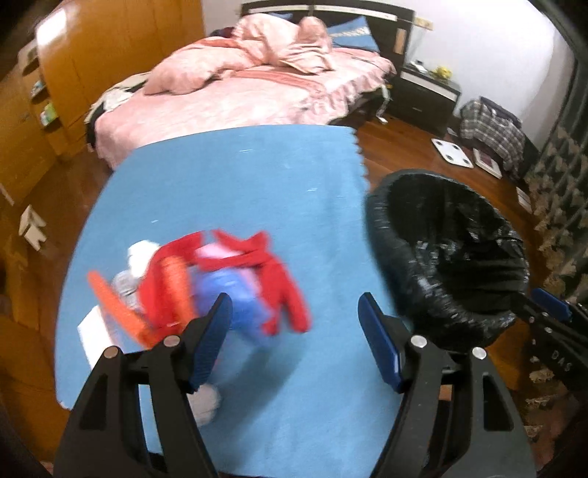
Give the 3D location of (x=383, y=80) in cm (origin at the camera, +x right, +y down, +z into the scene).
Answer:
(65.7, -119.7, 126.8)

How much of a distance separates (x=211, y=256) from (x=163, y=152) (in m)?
0.370

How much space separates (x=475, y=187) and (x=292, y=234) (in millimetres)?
1503

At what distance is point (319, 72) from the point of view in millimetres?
889

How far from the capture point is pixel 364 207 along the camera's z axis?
337 millimetres

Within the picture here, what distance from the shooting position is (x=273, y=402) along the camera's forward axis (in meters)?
0.196

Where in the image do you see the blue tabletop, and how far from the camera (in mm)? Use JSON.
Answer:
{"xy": [257, 184], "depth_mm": 366}

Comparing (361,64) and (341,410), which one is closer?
(341,410)

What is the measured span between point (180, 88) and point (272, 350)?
1.094m

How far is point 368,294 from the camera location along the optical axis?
109 millimetres

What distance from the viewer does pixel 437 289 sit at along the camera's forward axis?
21.7cm

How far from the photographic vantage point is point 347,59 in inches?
44.97

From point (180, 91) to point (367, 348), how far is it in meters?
1.151

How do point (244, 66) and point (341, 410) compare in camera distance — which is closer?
point (341, 410)

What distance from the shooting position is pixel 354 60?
1.147 metres

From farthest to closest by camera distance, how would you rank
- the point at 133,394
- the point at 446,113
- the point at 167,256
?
the point at 446,113
the point at 167,256
the point at 133,394

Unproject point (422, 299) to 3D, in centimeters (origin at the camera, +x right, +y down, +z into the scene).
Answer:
(14.3, 6.5, 21.8)

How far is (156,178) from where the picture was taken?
1.277ft
